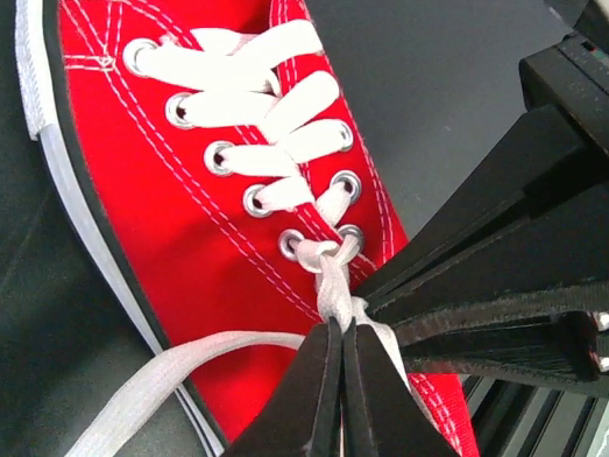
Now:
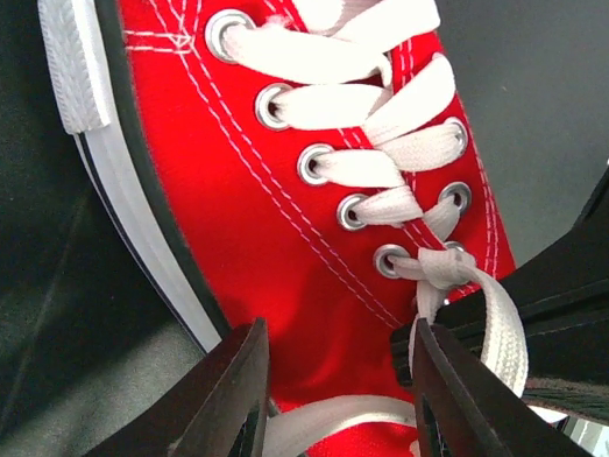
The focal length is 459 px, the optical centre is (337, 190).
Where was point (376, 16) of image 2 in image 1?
[262, 42]
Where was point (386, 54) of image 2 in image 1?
[273, 69]
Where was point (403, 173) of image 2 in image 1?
[297, 164]
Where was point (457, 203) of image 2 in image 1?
[348, 190]
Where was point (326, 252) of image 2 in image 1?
[235, 235]
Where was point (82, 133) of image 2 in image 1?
[38, 135]
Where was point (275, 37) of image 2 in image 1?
[175, 55]
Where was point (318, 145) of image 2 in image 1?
[221, 141]
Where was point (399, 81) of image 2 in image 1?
[286, 89]
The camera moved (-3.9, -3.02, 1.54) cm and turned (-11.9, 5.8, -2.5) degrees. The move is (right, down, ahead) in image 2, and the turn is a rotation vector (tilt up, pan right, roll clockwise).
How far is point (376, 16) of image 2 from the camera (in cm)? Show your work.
Match in image 1: (262, 42)
Lens distortion: small
Without the rotation = (262, 42) rotated by (11.9, -5.8, 2.5) degrees = (213, -82)
Disparity in x = 213 − 376 = -163 px
Pixels from centre = 213 − 337 = -124 px
Depth = (focal length × move right − pixels from centre × move ahead) ÷ disparity = (459 × (-3.9) − (-124) × 1.54) ÷ (-163) = (-1790.1 − (-190.96)) ÷ (-163) = -1599.14 ÷ (-163) = 9.8 cm
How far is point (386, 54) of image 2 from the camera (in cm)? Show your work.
Match in image 1: (273, 69)
Lens distortion: small
Without the rotation = (273, 69) rotated by (11.9, -5.8, 2.5) degrees = (225, -48)
Disparity in x = 225 − 386 = -161 px
Pixels from centre = 225 − 337 = -112 px
Depth = (focal length × move right − pixels from centre × move ahead) ÷ disparity = (459 × (-3.9) − (-112) × 1.54) ÷ (-161) = (-1790.1 − (-172.48)) ÷ (-161) = -1617.62 ÷ (-161) = 10.0 cm
